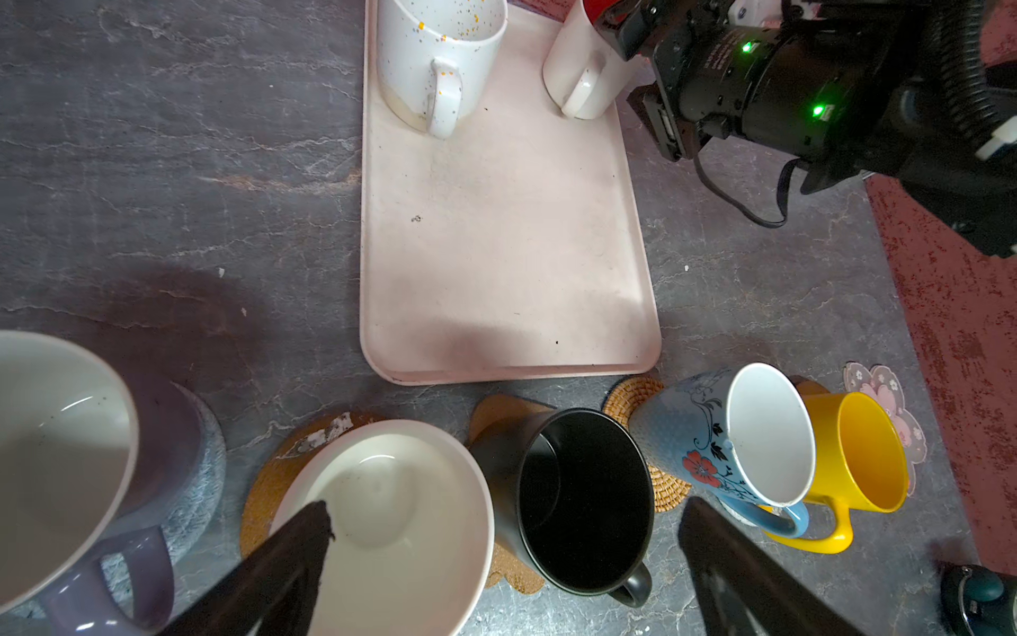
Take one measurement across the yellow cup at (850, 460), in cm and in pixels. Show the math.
Real size ≈ 12.0 cm
Edges: (826, 553), (867, 396)
Size in pixels = sqrt((867 - 826)^2 + (553 - 396)^2) = 162 px
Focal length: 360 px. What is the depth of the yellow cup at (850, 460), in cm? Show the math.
Distance from the camera = focal length * real size / size in pixels = 360 * 12.0 / 162 = 26.7 cm
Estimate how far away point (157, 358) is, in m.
0.213
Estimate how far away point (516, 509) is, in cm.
16.1
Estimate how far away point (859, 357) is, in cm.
48.4
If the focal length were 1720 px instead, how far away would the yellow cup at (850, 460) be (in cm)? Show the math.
Distance from the camera = focal length * real size / size in pixels = 1720 * 12.0 / 162 = 127.4 cm
